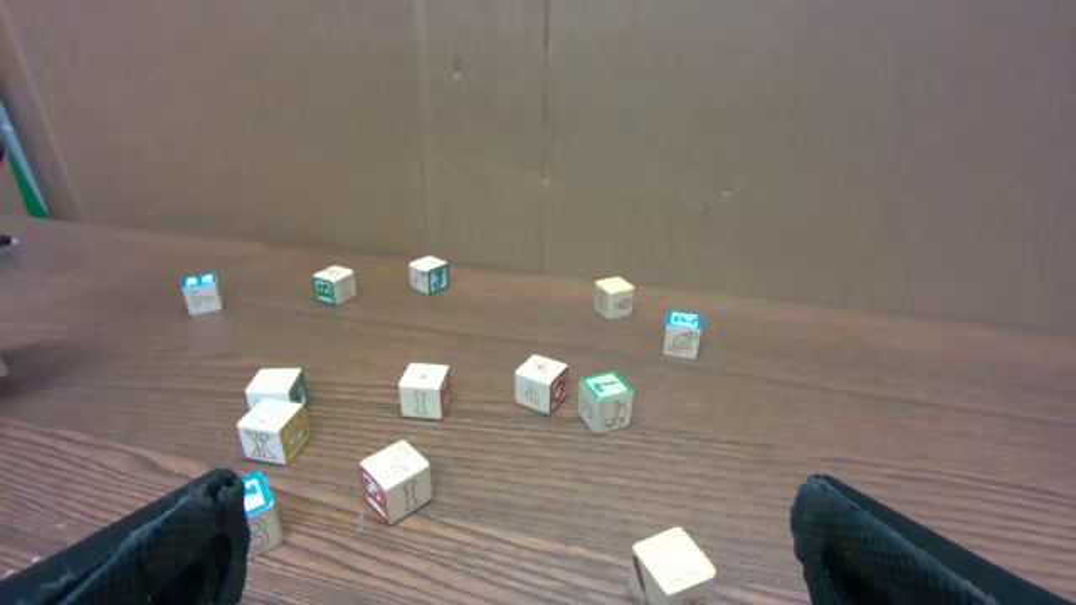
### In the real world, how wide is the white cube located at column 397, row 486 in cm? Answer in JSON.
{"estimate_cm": 4.0}

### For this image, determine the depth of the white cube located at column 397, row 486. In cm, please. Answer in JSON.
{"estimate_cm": 30.8}

